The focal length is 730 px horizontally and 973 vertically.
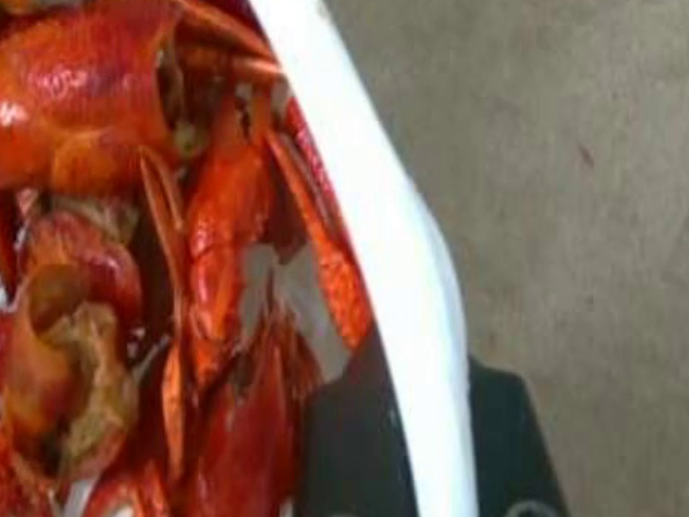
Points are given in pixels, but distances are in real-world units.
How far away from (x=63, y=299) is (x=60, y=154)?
0.024 metres

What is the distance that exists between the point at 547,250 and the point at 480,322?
0.087 meters

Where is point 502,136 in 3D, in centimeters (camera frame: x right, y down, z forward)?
(15.9, -9.1, 74.0)

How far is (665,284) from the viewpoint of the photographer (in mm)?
699

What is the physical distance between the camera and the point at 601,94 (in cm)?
71.1

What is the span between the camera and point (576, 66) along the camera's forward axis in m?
0.717

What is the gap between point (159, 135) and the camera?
0.149 meters

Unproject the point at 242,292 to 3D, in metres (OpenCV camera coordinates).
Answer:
(-0.021, 0.005, 0.153)

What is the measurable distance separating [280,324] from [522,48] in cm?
62.7

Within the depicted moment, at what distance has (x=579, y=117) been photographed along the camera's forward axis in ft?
2.355

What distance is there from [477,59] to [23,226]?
2.076 ft

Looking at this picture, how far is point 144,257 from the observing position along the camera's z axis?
0.529 feet

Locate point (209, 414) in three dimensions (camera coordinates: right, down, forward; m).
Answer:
(-0.029, 0.025, 0.155)

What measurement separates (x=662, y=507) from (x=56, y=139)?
696mm

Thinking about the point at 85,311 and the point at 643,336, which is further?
the point at 643,336

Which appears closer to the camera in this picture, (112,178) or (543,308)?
(112,178)

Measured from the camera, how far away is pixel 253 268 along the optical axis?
0.155 metres

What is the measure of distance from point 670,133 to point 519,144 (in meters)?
0.140

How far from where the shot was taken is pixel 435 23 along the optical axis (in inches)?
29.70

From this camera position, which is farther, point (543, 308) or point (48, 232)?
point (543, 308)

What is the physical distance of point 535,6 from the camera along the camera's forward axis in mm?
726
